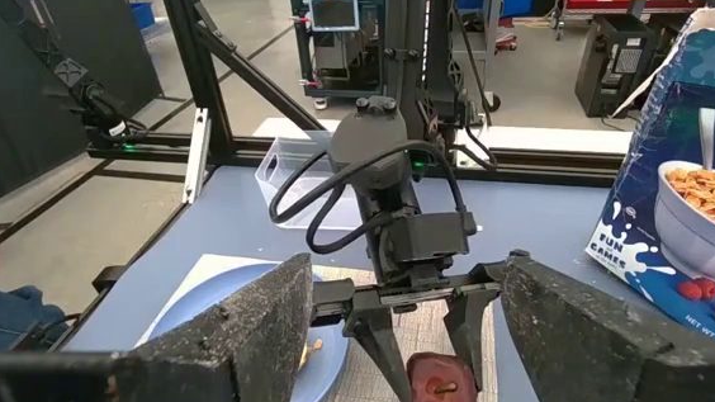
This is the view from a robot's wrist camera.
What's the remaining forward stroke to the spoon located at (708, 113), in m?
0.242 m
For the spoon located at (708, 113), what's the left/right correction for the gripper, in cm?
Right 27.5 cm
